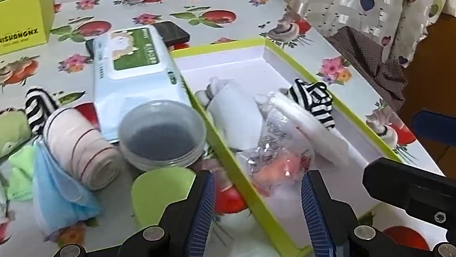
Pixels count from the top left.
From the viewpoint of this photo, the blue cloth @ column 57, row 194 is 175 millimeters away.
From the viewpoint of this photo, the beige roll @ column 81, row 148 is 195 millimeters away.
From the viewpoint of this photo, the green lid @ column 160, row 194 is 168 millimeters away.
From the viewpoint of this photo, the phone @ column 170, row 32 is 448 millimeters away.
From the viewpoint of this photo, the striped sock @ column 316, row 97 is 328 millimeters away.
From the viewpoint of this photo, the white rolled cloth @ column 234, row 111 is 268 millimeters away.
